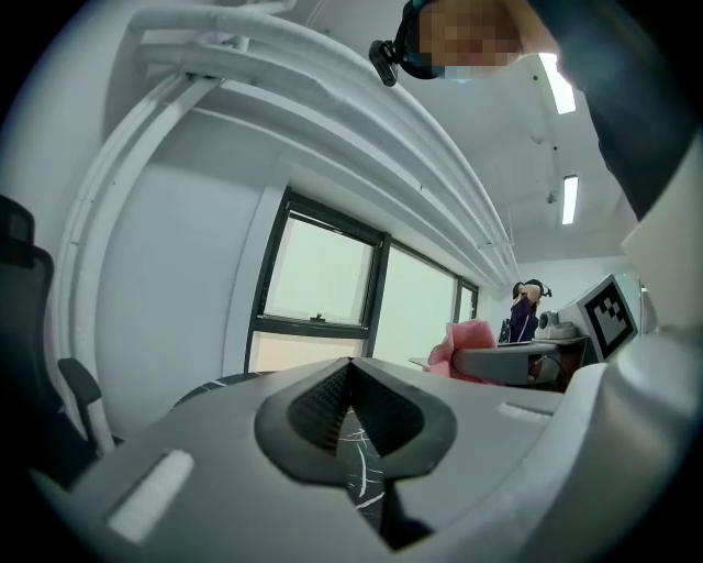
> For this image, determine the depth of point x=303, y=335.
~107.5 centimetres
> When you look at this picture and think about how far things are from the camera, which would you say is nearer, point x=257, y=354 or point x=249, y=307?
Point x=249, y=307
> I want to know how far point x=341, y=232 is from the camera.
~125.4 centimetres
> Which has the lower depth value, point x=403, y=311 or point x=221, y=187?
Point x=221, y=187
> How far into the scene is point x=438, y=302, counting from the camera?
~212.9 centimetres
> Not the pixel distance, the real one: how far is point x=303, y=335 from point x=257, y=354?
~32.9 centimetres
